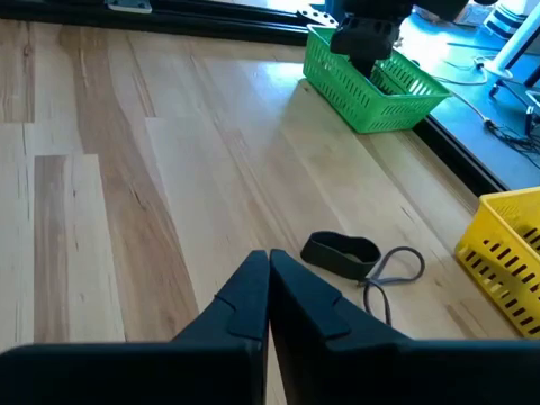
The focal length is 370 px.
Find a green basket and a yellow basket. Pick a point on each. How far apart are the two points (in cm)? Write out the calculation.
Green basket: pixel (389, 110), depth ≈ 38.1 cm
Yellow basket: pixel (524, 245), depth ≈ 24.7 cm
Gap across the image ≈ 13.1 cm
Depth gap = 38.1 - 24.7 = 13.4 cm
Distance = √(gap across the image² + depth gap²) = √(13.1² + 13.4²) = 18.7 cm
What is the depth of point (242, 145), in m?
0.339
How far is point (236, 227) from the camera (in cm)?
27.0
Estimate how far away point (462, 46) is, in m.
3.737
